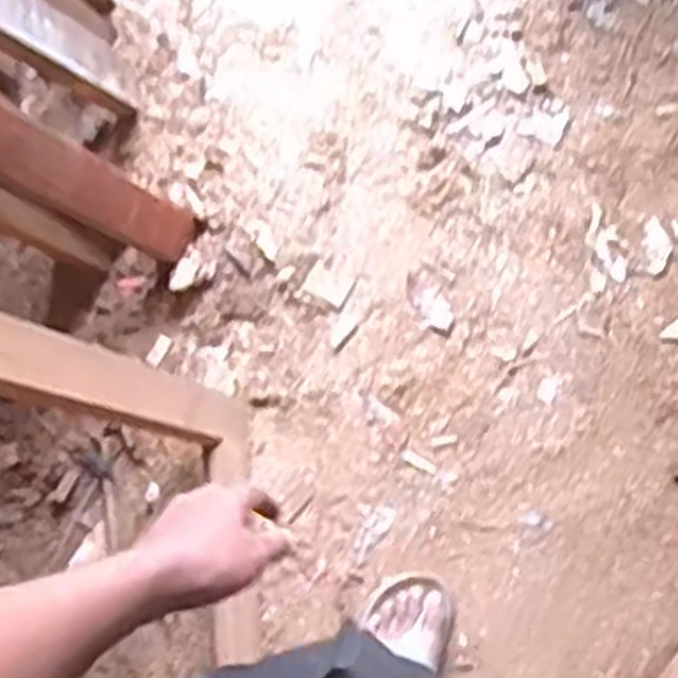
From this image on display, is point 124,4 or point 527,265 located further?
point 124,4

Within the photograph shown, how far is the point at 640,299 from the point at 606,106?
11.53 inches

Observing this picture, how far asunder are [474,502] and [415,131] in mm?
546

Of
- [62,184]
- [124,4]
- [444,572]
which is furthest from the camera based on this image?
[124,4]

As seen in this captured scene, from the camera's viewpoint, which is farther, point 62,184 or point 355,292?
point 355,292

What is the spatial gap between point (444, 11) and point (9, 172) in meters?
0.684

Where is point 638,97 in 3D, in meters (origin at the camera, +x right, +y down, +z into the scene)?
(0.436, -0.353, 1.508)

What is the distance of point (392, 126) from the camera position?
156.0 centimetres

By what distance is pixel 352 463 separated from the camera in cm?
146.6

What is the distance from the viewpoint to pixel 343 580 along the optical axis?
1.437m

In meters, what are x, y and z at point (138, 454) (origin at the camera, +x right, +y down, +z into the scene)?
(-0.269, 0.160, 1.502)

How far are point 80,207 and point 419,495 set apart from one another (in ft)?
1.867

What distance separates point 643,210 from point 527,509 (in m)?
0.456

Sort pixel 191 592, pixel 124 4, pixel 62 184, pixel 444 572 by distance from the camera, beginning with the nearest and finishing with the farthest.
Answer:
pixel 191 592
pixel 62 184
pixel 444 572
pixel 124 4

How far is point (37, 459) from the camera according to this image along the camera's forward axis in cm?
148.8

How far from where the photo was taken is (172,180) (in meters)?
1.562

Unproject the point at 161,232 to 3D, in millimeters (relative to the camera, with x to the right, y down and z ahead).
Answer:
(-232, -142, 1479)

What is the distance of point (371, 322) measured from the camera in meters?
1.510

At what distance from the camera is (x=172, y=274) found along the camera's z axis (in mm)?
1528

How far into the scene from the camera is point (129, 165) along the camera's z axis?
159.0cm

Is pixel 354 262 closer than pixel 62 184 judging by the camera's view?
No

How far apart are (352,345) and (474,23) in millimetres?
515

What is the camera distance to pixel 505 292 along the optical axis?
1.490 metres
